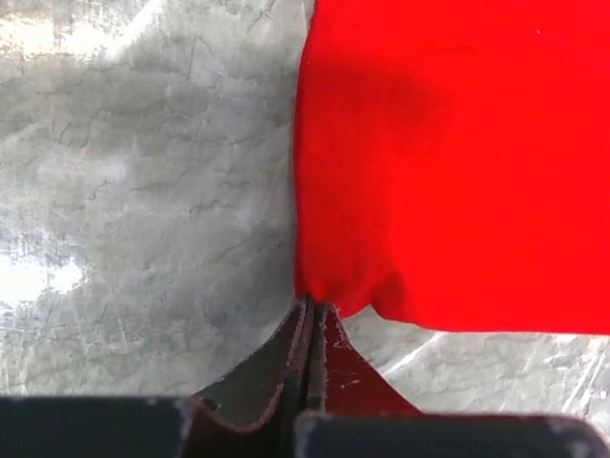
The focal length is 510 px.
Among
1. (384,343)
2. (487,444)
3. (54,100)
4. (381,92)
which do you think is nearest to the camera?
(487,444)

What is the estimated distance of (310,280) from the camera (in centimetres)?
15.5

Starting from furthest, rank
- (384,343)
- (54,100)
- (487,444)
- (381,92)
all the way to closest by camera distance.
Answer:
(384,343)
(381,92)
(54,100)
(487,444)

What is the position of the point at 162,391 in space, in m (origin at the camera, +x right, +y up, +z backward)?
(-0.042, -0.048, -0.151)

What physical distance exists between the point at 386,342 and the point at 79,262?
3.86 inches

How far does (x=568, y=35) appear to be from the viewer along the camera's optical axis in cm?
16.0

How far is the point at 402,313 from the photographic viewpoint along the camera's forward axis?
166 mm

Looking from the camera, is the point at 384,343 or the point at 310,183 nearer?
the point at 310,183

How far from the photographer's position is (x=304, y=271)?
6.05 inches

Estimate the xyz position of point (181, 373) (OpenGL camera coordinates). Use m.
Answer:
(-0.036, -0.043, -0.152)

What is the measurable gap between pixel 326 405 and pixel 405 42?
10.8 cm

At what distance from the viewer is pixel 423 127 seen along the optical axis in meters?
0.153

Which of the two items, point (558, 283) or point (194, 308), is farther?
point (558, 283)

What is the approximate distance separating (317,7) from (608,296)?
15.3cm

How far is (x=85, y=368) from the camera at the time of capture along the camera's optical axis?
5.63 inches

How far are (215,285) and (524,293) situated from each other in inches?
4.32

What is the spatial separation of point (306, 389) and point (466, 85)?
4.28 inches

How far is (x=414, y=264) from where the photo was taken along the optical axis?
0.534 feet

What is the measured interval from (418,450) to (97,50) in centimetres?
12.4

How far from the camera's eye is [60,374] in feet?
0.463

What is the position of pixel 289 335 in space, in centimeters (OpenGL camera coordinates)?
(-0.3, -2.3, -11.2)

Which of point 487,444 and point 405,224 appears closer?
point 487,444

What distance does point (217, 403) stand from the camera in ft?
0.248
